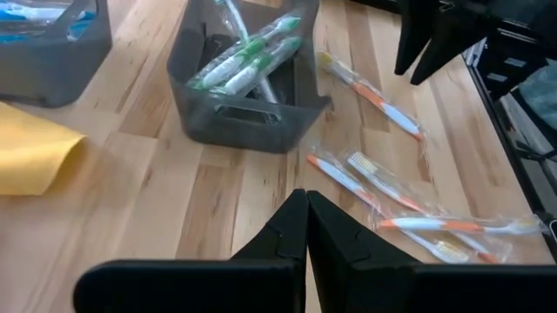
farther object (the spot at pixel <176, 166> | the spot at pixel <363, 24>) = The spot at pixel <363, 24>
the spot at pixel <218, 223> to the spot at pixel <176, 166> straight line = 6.9 cm
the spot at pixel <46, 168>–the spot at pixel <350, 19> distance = 47.8 cm
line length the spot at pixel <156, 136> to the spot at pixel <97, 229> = 10.0 cm
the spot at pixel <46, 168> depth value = 21.0 cm
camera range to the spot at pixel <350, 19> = 48.8 cm
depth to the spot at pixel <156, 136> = 28.1 cm
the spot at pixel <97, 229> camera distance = 22.6 cm
